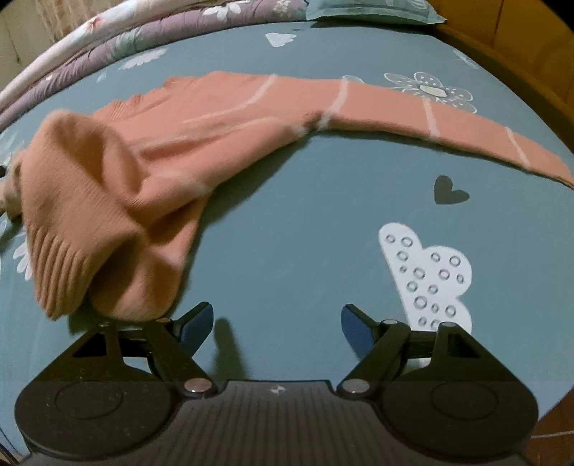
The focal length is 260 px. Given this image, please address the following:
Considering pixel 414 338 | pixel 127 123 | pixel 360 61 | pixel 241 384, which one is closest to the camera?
pixel 241 384

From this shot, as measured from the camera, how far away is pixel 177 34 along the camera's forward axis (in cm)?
58.1

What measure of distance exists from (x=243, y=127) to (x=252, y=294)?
5.90 inches

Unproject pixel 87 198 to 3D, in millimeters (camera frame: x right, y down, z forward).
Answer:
(-110, -29, 125)

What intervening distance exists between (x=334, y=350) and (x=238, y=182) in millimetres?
154

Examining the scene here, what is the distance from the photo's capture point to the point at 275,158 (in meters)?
0.24

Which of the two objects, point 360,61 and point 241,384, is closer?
point 241,384

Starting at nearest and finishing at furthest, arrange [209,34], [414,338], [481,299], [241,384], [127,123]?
[241,384], [414,338], [481,299], [127,123], [209,34]

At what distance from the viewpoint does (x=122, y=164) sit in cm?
15.8

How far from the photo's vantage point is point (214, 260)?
0.611 feet

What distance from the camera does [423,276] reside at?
0.555 ft

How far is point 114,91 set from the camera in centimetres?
42.0

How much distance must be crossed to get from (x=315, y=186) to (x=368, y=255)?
0.07m

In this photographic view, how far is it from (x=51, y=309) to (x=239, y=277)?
0.13m

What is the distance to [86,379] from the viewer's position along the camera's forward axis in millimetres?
49

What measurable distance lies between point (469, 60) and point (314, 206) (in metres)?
0.68

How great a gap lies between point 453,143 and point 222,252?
10.23 inches

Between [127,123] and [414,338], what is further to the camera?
[127,123]

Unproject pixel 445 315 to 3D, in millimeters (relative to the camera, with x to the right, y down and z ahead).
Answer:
(115, 47, 153)

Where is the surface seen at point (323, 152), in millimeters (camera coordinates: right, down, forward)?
(43, -89, 237)

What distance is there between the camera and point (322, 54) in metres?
0.40

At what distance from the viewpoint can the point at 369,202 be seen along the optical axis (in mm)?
204

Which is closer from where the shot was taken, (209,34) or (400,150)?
(400,150)
